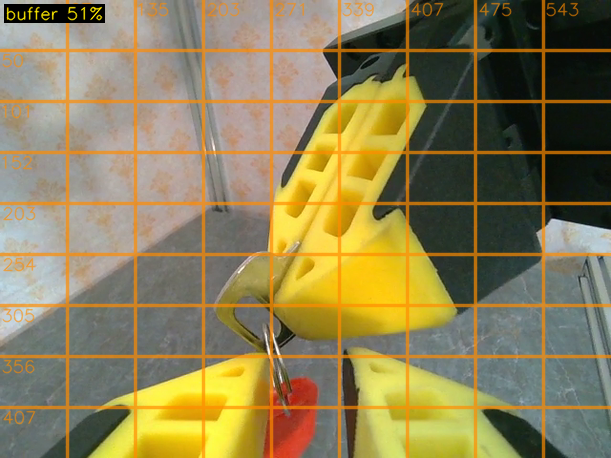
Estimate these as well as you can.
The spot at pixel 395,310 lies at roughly 84 millimetres from the camera.
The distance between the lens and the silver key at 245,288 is 86 millimetres.
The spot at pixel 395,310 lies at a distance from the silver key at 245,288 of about 34 millimetres.
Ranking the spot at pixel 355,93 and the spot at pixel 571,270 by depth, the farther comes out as the spot at pixel 571,270.
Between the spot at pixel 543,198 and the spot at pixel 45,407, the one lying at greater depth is the spot at pixel 45,407.
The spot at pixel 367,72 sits 102 millimetres from the camera.
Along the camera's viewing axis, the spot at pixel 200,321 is 530 millimetres out.
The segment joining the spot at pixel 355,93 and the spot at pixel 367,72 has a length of 9 millimetres.
